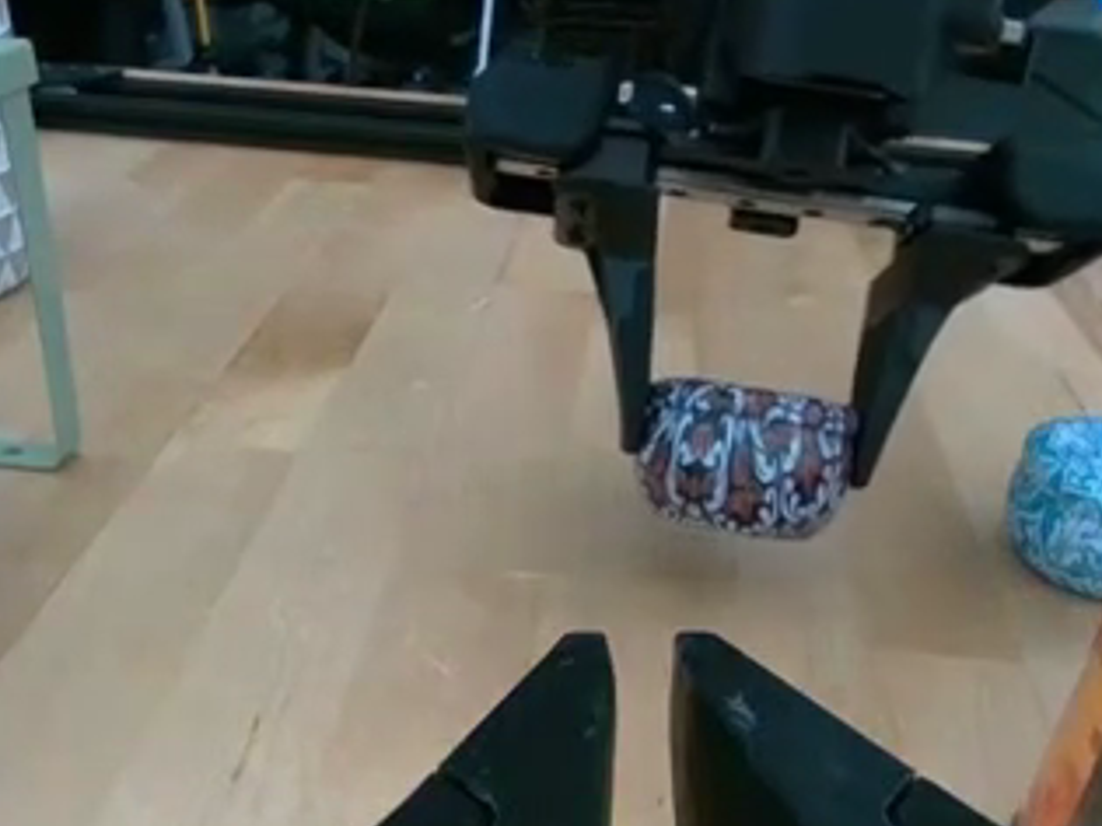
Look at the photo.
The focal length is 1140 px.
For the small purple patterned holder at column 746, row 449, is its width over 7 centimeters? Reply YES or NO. NO
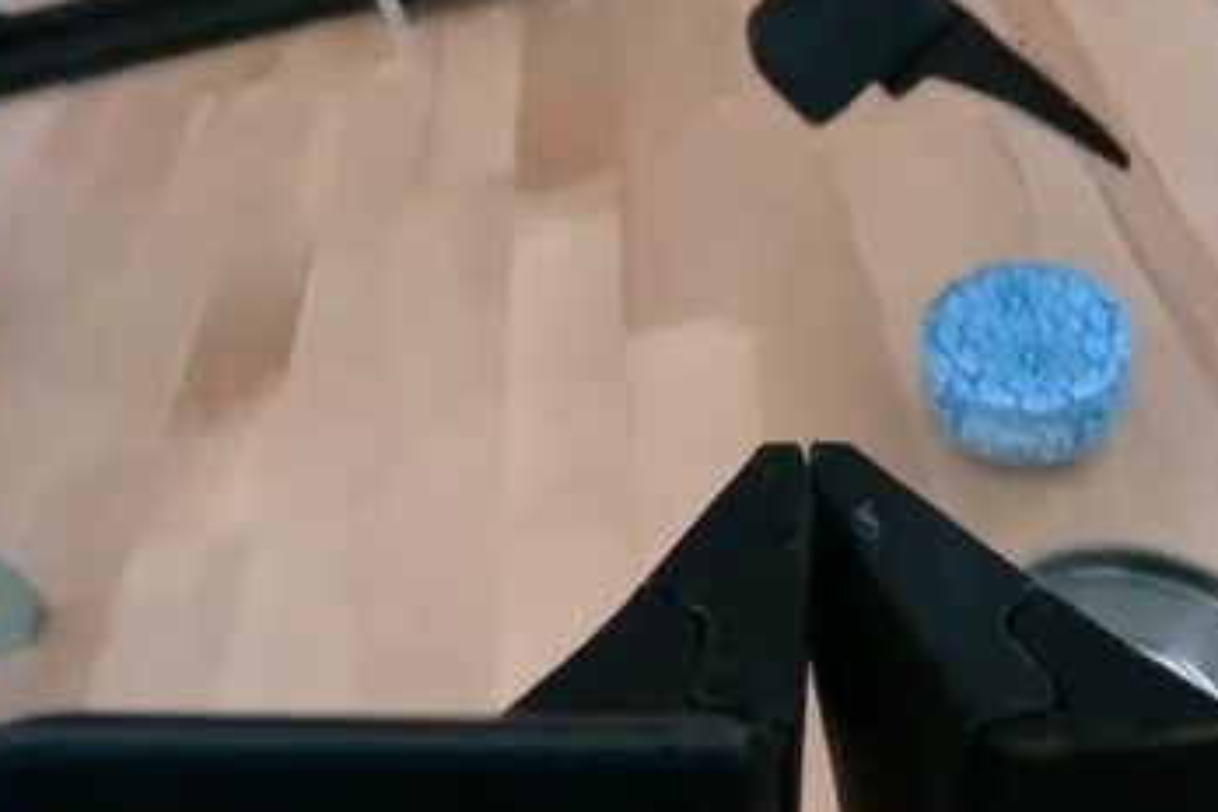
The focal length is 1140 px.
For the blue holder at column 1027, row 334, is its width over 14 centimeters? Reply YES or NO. NO
